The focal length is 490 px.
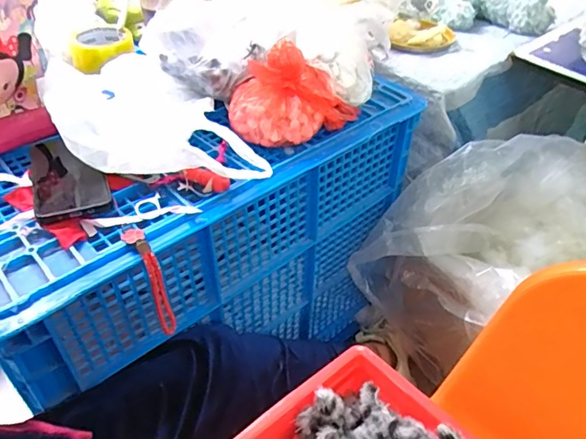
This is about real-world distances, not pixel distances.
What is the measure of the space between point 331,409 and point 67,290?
0.28 m

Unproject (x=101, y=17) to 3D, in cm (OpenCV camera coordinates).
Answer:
(-32.0, -33.8, 81.8)

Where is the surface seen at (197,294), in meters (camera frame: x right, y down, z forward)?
(-0.119, 0.094, 0.613)

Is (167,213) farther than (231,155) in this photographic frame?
No

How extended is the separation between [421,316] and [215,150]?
0.41 meters

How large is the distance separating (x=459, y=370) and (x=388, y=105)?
0.39 meters

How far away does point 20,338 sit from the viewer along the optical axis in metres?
0.46

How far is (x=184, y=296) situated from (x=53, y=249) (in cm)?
16.1

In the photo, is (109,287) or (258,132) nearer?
(109,287)

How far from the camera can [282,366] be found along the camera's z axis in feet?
2.21

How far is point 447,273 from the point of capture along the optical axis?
28.88 inches

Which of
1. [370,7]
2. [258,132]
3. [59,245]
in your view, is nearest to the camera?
[59,245]

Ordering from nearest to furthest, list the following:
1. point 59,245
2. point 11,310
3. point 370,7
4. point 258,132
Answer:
point 11,310, point 59,245, point 258,132, point 370,7

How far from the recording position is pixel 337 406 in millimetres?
486

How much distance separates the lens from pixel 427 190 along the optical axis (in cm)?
76.9

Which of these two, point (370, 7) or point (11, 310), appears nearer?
point (11, 310)

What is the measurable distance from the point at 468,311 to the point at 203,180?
17.13 inches

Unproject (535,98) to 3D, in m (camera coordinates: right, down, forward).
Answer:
(0.480, -0.239, 0.966)

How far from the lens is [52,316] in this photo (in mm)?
466

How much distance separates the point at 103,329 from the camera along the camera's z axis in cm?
53.5

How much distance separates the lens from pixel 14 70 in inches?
24.70

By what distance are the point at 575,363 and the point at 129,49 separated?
0.69 meters

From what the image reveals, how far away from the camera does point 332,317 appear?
0.93m
